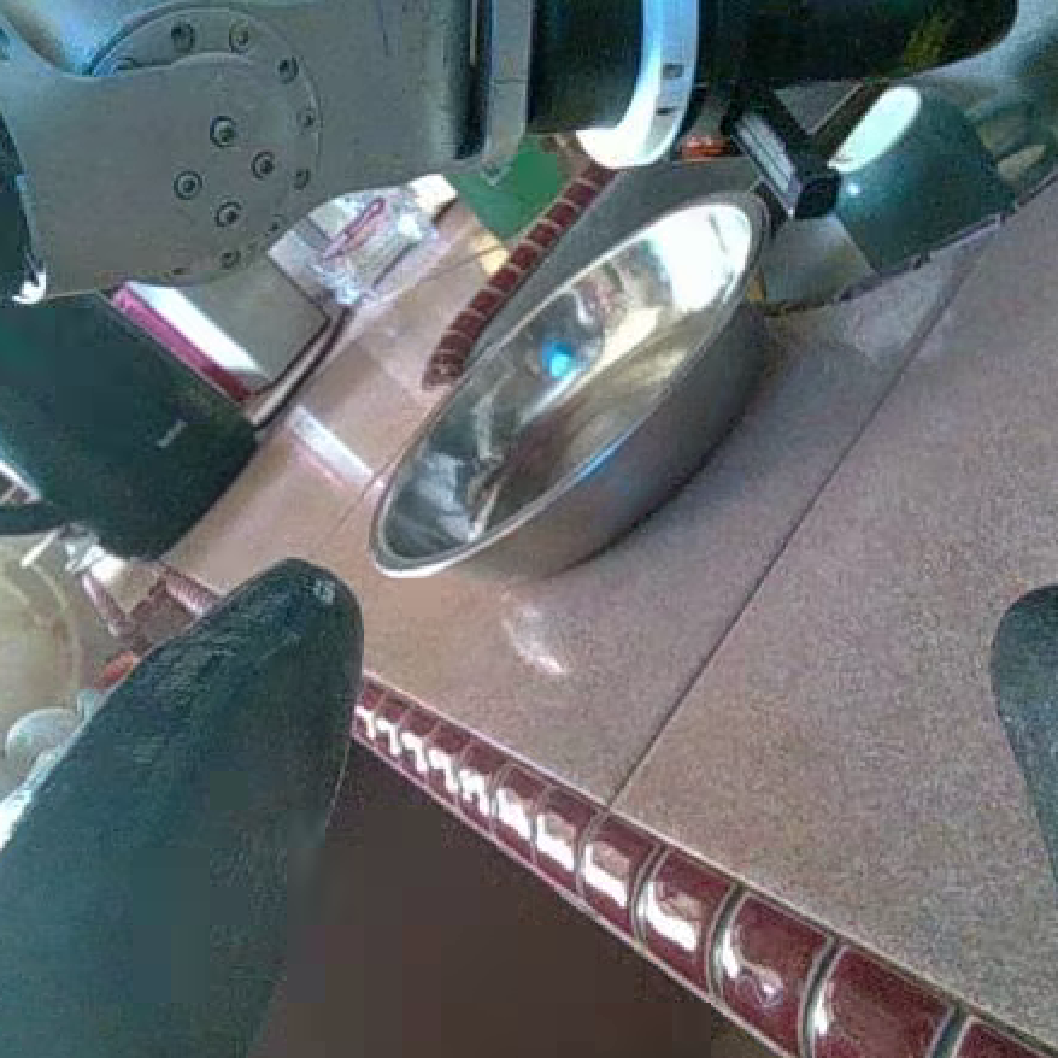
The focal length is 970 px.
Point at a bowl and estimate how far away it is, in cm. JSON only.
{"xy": [603, 398], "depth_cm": 31.5}
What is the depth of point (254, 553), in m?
0.51
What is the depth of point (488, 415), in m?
0.33
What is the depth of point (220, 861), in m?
0.07
